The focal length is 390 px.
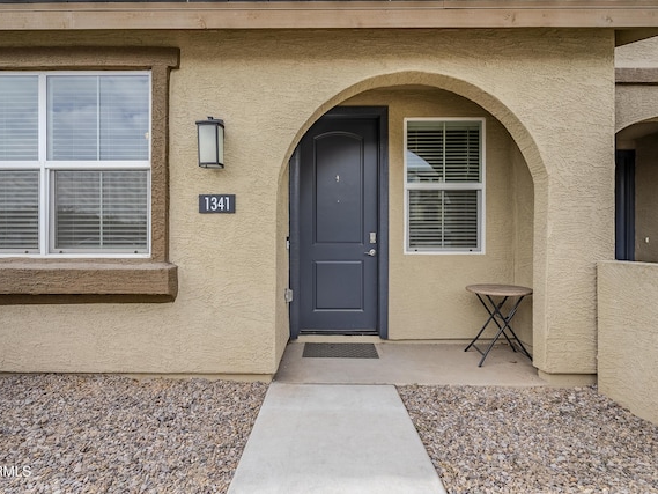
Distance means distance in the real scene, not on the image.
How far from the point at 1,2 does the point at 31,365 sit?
121 inches

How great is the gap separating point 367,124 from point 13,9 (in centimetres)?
344

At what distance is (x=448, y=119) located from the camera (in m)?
4.54

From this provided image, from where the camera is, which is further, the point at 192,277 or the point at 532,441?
the point at 192,277

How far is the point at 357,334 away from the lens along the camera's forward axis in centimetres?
471

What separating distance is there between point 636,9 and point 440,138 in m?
1.91

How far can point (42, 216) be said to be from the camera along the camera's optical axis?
3360 millimetres

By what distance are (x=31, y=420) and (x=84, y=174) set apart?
2.00m

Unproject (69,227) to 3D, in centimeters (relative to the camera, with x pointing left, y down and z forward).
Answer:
(231, -18, 341)

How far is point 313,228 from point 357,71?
74.8 inches

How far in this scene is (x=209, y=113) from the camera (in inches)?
133

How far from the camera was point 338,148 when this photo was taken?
4685mm

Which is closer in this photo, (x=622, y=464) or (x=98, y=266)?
(x=622, y=464)

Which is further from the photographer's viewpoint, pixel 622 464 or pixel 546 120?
pixel 546 120

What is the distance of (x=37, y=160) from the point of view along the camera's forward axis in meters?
3.35

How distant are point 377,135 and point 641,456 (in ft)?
12.0

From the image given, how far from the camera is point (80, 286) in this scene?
324 centimetres

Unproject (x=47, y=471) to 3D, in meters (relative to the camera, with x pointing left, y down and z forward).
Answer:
(1.64, 1.31, 2.23)

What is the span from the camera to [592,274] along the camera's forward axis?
3.42 metres

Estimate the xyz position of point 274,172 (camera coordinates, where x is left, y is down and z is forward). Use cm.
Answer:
(47, -64, 336)

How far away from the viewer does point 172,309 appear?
3.38 meters
